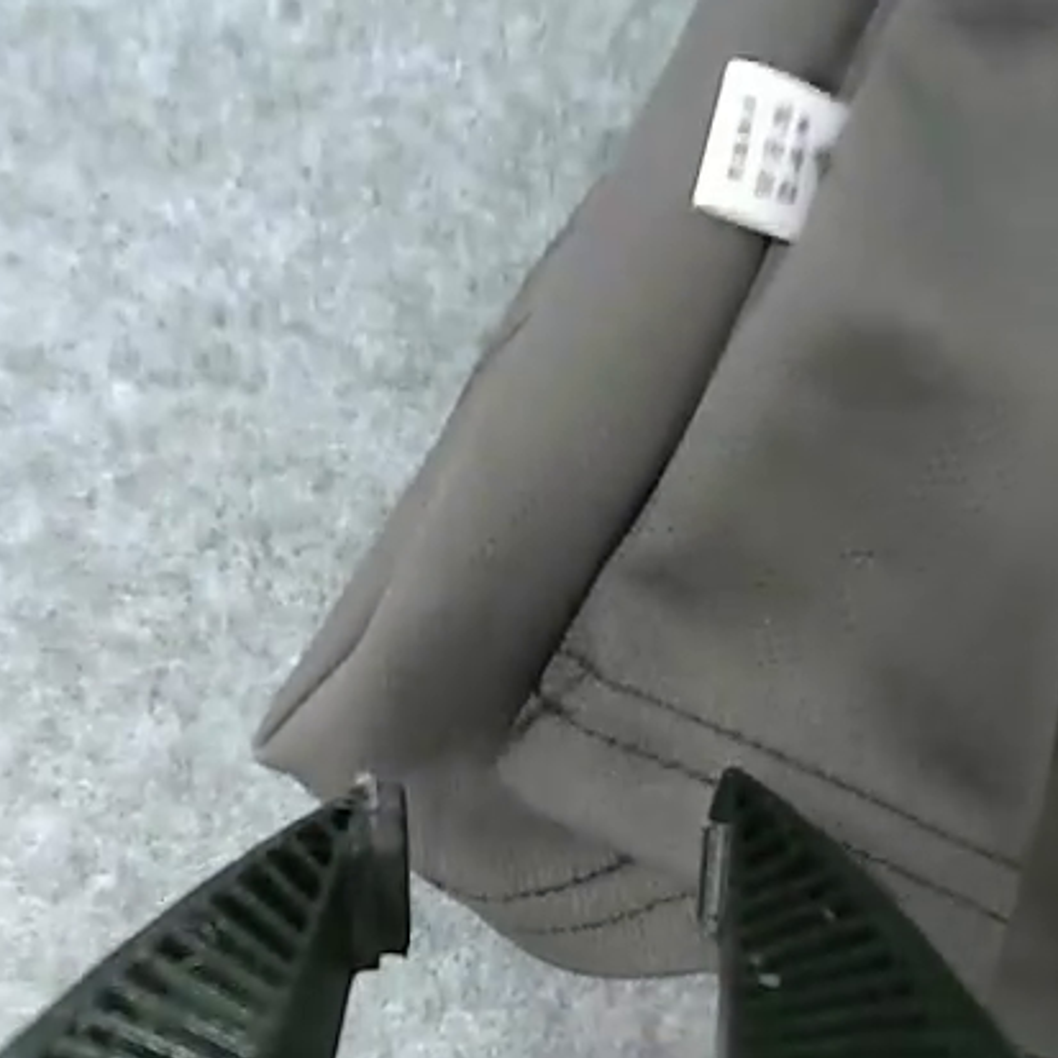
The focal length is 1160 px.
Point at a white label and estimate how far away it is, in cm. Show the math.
Position in the image: (774, 129)
Opposite edges: (739, 225), (791, 78)
Size in the image = sqrt((791 - 739)^2 + (225 - 78)^2) = 156 px
Physical size: about 1.5 cm
Distance from the camera = focal length * physical size / size in the image = 1160 * 1.5 / 156 = 11.2 cm
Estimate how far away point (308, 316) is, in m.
0.143
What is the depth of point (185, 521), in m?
0.148
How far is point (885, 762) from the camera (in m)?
0.129
